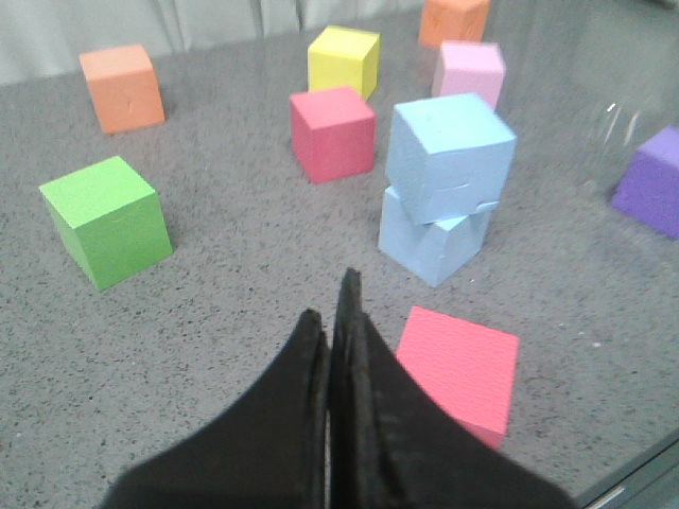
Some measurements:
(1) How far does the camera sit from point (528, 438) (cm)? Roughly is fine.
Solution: Estimated at 31 centimeters.
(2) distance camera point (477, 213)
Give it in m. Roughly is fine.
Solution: Around 0.37 meters.
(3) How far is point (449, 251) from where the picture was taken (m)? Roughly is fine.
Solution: Looks like 0.37 meters.
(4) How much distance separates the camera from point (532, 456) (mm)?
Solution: I'd estimate 300 millimeters.
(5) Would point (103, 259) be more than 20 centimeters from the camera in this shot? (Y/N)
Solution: Y.
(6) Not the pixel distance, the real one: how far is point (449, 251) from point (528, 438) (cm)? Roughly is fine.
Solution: Roughly 13 centimeters in a straight line.
